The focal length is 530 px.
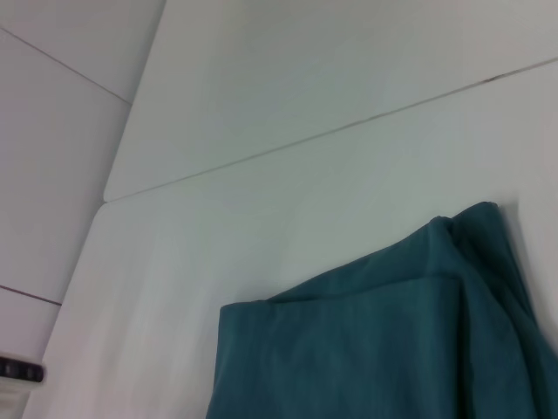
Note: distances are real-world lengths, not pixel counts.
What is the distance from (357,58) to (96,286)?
51.7 cm

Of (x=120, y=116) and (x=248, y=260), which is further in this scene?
(x=120, y=116)

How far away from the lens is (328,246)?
0.47 metres

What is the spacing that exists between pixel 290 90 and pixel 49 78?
1.710 feet

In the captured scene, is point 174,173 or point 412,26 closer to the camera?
point 412,26

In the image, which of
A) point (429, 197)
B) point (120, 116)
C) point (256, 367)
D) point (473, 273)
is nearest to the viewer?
point (473, 273)

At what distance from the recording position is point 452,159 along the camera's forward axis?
409mm

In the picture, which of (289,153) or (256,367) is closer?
(256,367)

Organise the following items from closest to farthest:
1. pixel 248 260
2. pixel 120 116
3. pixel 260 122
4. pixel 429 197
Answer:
pixel 429 197 → pixel 248 260 → pixel 260 122 → pixel 120 116

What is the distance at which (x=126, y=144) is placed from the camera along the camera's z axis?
947 mm

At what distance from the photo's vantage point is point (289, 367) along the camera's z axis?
44.4 cm

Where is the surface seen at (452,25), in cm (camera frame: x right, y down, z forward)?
(14.7, -16.3, 46.7)

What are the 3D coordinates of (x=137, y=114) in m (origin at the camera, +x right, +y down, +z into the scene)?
(-0.268, -0.177, 0.969)

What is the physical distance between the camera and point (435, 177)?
0.41 meters

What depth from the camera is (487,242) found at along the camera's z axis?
35.6 centimetres

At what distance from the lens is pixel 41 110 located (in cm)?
90.8

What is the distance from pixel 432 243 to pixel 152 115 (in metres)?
0.65

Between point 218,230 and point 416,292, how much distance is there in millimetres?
291

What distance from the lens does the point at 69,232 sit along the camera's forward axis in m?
0.91

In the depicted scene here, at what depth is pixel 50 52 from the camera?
0.93 m

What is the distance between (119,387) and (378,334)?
38.4 cm

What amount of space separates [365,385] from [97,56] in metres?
0.84

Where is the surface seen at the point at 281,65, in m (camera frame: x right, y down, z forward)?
(-0.004, -0.183, 0.659)
